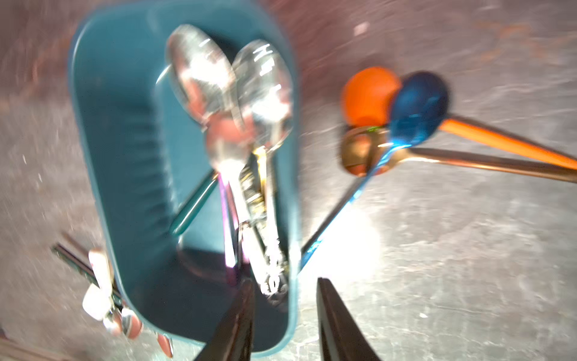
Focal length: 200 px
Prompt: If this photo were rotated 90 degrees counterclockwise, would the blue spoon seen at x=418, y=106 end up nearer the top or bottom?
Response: top

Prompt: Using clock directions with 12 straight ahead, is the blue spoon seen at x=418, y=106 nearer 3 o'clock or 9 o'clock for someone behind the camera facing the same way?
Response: 3 o'clock

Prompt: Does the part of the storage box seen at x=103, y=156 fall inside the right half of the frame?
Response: no

